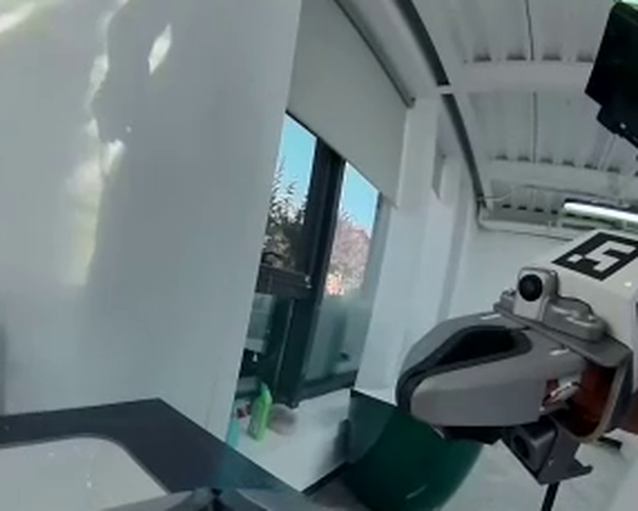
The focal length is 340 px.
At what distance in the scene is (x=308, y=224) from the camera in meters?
1.738

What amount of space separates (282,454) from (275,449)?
0.036m

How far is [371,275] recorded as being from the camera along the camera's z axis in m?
2.387

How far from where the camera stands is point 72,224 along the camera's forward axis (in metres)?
0.510

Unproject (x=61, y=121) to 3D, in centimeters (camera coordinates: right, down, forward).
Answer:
(-43.3, -26.7, 48.3)

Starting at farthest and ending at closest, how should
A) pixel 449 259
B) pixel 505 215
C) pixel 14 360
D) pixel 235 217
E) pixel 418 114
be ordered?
pixel 505 215
pixel 449 259
pixel 418 114
pixel 235 217
pixel 14 360

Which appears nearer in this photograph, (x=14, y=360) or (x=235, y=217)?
(x=14, y=360)

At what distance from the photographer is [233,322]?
2.936 ft

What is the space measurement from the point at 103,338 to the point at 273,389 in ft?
4.058

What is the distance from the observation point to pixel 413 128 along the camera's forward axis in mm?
2575

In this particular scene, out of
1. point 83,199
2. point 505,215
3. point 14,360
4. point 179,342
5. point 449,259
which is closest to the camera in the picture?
point 14,360

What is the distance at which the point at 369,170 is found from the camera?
202.6 cm

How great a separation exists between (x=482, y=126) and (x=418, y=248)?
1.731 meters

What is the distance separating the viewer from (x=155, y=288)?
2.208ft

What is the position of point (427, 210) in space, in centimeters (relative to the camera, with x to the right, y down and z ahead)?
(76.3, -32.2, 249.0)

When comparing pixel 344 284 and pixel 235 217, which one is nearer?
pixel 235 217

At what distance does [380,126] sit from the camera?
2.152 meters

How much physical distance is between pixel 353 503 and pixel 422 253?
169.9 centimetres

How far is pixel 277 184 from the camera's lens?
1510mm

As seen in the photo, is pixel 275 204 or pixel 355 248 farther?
pixel 355 248

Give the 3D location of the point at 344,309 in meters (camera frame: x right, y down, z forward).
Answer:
(0.165, 0.328, 2.127)

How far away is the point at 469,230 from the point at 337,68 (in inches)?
133.23

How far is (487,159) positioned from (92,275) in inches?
162.87
